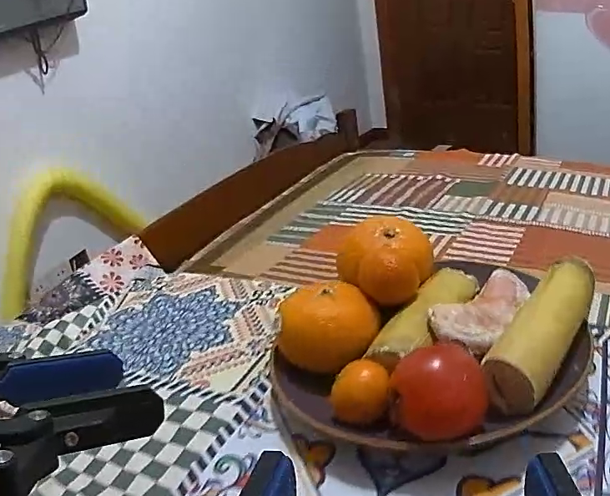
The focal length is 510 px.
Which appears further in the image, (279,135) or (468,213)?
(279,135)

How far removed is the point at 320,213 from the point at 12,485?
1023 mm

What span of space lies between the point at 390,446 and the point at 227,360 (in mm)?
172

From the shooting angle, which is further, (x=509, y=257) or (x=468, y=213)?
(x=468, y=213)

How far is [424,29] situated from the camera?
2627 mm

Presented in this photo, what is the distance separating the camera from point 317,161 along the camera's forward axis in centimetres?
138.6

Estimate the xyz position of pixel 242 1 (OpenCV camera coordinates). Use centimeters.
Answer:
(-29.5, -102.3, 196.5)

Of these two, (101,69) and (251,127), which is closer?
(101,69)

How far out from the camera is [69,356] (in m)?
0.20

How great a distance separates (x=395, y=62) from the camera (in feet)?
9.21

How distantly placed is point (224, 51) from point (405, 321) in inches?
73.67

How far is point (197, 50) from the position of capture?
5.893 ft

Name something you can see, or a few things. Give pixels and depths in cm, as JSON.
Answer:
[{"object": "plate", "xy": [304, 409], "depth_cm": 26.5}]

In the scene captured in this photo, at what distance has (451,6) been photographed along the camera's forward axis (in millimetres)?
2484

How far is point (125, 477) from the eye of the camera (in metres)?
0.27

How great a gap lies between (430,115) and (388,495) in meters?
2.83

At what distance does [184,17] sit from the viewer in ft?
5.64

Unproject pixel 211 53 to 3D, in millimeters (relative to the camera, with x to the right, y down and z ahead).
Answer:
(-376, -742, 1860)
